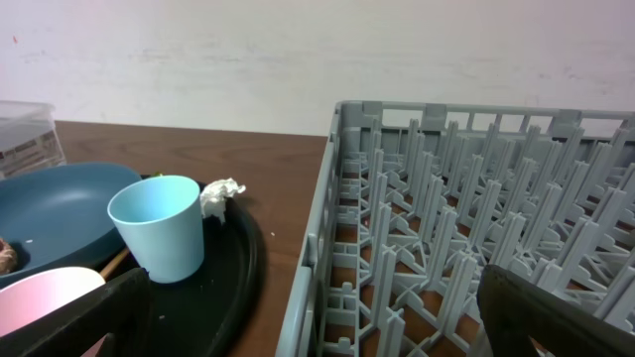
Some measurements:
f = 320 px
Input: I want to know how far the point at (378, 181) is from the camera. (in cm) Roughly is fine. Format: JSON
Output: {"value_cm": 32}
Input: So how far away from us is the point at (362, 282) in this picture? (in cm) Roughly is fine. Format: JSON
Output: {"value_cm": 30}
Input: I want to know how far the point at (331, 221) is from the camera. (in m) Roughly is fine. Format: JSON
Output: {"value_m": 0.33}
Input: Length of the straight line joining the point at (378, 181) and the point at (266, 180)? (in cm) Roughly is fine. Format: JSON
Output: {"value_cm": 21}
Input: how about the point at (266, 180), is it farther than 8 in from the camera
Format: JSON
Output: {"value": true}
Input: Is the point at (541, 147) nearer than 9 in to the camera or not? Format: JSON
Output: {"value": false}
